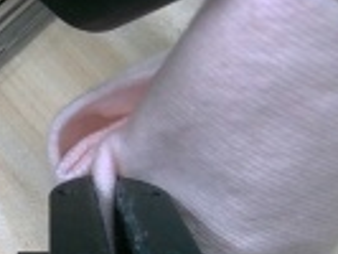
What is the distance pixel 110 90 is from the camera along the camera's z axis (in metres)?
0.119

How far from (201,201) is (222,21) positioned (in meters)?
0.030

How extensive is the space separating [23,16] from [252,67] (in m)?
0.085

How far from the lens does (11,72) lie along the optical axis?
0.468ft

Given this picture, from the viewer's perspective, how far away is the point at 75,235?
0.267ft

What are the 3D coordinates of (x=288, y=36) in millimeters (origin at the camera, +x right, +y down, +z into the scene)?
(15, -11, 77)

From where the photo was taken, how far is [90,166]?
0.114 m

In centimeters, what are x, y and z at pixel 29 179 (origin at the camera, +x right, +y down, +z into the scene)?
(-3.5, 1.3, 13.5)

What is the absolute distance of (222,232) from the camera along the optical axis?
94mm

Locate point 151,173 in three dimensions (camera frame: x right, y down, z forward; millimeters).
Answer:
(-3, 8, 99)

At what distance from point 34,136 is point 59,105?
1.0 cm

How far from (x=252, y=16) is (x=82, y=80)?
2.87 inches

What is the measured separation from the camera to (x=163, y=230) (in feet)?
0.276

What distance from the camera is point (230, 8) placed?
0.256 feet

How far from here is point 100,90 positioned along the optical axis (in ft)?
0.393

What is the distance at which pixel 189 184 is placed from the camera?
0.094 meters
